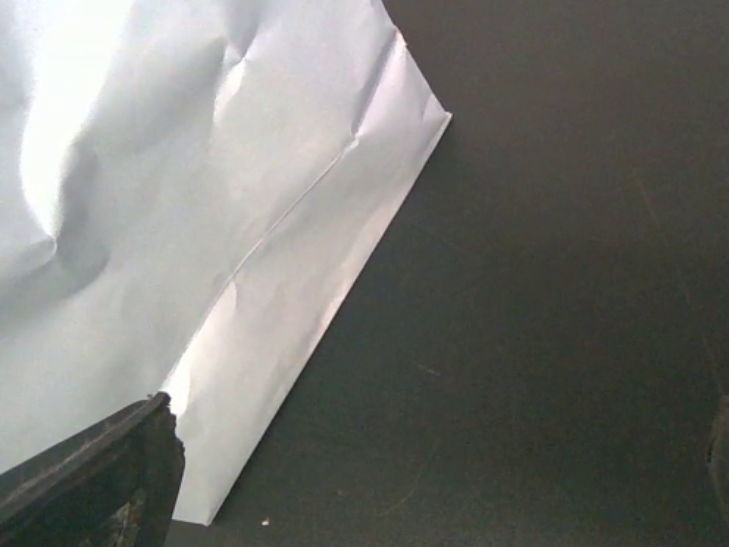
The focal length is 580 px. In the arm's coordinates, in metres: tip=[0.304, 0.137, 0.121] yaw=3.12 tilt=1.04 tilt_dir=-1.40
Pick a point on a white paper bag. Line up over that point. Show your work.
White paper bag: at (185, 171)
Where the gripper would land: (549, 510)
Error right in the image ≈ -0.085 m
Error up in the image ≈ 0.083 m
Image right, in the arm's axes = (cos(yaw), sin(yaw)) = (cos(3.12), sin(3.12)) = (-1.000, 0.022)
Image up, in the arm's axes = (-sin(yaw), cos(yaw)) = (-0.022, -1.000)
Move = error right * image right + error up * image up = -0.085 * (-1.000, 0.022) + 0.083 * (-0.022, -1.000) = (0.083, -0.085) m
Goal = tip + move = (0.304, 0.137) + (0.083, -0.085) = (0.387, 0.052) m
Distance to move = sqrt(0.083^2 + (-0.085)^2) = 0.119 m
Lined up already (within 0.02 m)? 0.119 >= 0.02, so no
